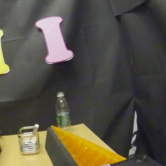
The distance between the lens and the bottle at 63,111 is 77.5 cm.
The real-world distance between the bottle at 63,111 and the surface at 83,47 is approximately 47.0 cm.
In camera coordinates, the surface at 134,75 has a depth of 107.1 cm.
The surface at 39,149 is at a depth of 61.7 cm.
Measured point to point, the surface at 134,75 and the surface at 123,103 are 20.3 cm apart.
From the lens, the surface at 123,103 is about 109.3 cm away.
